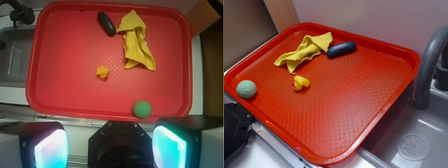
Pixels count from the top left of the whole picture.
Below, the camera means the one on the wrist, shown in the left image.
Query: Give me the width of the yellow duck seen at column 102, row 72, please.
[A] 3.4 in
[B] 2.4 in
[C] 1.7 in
[D] 1.2 in
Result: D
Query: How much is the width of the pale green dimpled ball seen at column 142, row 109?
[A] 1.6 in
[B] 0.5 in
[C] 0.9 in
Result: A
Query: Tell me if the plastic pickle seen at column 106, row 23 would slide into a 0.44 in opening without touching the sides.
[A] No
[B] Yes
Result: A
Query: Could you tell me how long the plastic pickle seen at column 106, row 23 is in the real world?
[A] 2.9 in
[B] 5.1 in
Result: A
Query: How far apart, point to point, are the crumpled yellow cloth seen at column 137, row 46 and the grey sink seen at column 13, row 55?
[A] 13.6 in
[B] 19.2 in
[C] 6.9 in
[D] 9.7 in
Result: A
